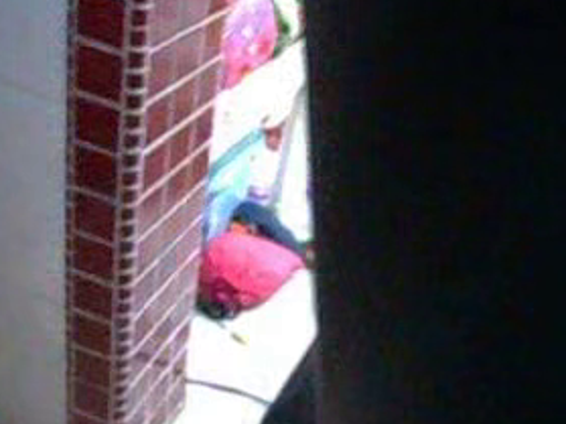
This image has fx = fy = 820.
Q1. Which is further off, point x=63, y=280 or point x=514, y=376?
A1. point x=63, y=280

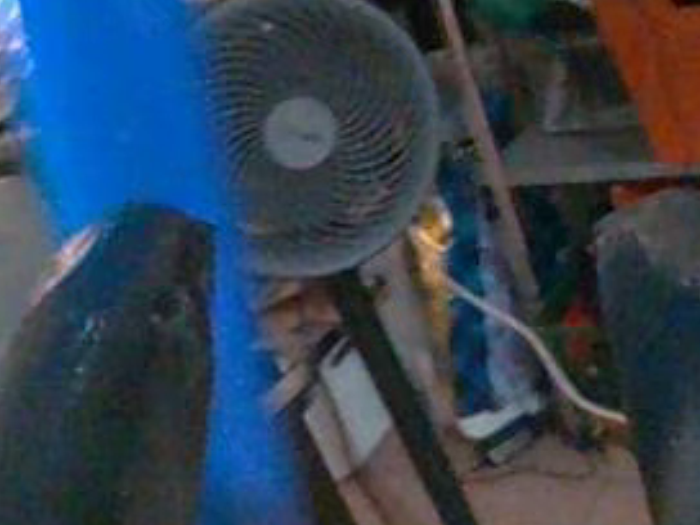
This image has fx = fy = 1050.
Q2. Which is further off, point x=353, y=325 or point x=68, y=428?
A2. point x=353, y=325

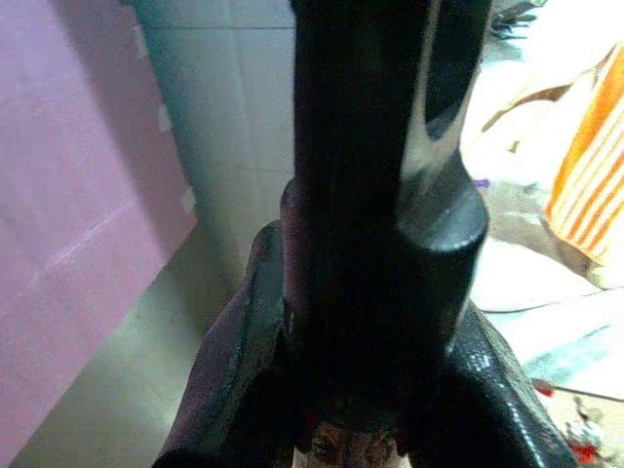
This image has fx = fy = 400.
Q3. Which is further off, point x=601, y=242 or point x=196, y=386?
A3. point x=601, y=242

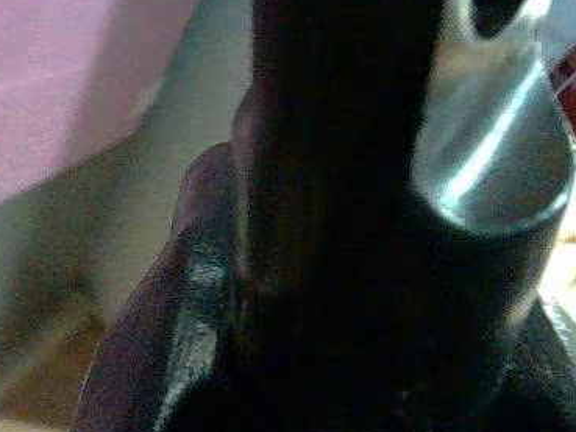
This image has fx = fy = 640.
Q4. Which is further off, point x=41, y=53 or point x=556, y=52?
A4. point x=556, y=52

